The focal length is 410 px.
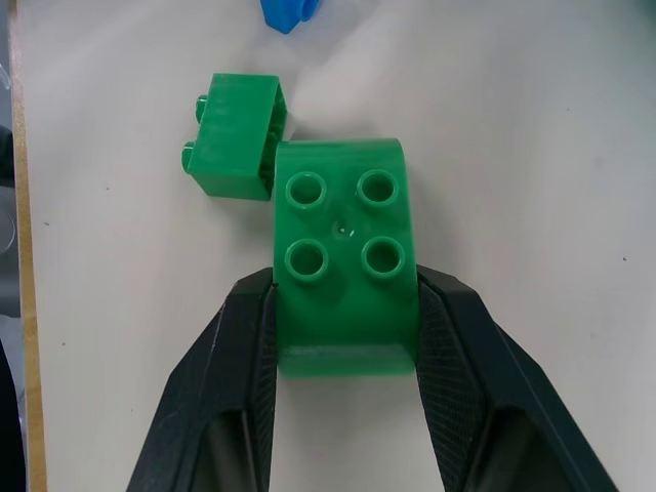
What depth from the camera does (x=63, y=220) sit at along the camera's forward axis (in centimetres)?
12.1

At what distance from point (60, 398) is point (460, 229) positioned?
0.114 metres

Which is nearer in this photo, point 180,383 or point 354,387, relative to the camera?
point 180,383

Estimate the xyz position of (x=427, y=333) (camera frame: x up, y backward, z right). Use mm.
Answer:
(-17, -78, 20)

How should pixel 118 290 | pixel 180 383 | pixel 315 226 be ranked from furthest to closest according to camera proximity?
pixel 118 290, pixel 315 226, pixel 180 383

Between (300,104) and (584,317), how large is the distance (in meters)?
0.098

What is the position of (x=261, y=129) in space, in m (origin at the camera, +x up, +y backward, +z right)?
(0.030, -0.104, -0.016)

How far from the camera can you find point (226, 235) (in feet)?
0.375

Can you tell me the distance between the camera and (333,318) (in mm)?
82

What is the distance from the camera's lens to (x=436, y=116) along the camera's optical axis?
0.119 metres

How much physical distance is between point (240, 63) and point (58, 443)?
122mm

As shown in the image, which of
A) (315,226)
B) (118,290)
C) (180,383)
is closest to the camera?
(180,383)

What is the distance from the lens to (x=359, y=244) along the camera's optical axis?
8.6 centimetres

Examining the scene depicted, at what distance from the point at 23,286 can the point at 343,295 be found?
0.094 metres

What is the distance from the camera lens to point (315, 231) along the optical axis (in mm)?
88

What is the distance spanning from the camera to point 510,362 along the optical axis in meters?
0.062

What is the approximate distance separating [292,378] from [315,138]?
0.224 ft

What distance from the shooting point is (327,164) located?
93 mm

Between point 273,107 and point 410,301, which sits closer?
point 410,301

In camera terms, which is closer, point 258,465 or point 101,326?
point 258,465

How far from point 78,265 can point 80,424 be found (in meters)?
0.043

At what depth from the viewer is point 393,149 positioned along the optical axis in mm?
94

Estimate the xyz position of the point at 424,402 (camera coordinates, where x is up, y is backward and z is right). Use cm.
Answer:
(-3.2, -8.2, 2.0)
